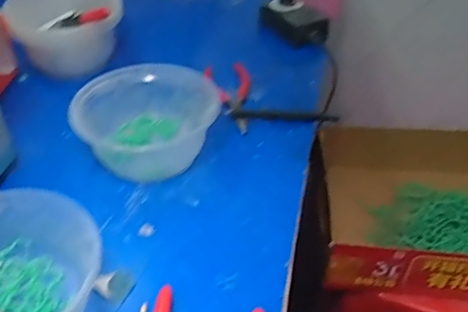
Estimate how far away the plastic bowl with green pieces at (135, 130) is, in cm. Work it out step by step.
Endpoints: (67, 111), (221, 110)
True span ≈ 15.1 cm
Apparent span = √((221 − 67)² + (111 − 110)²) = 154 px
Focal length ≈ 490 px
Depth = focal length × true span / apparent span = 490 × 15.1 / 154 = 48.0 cm
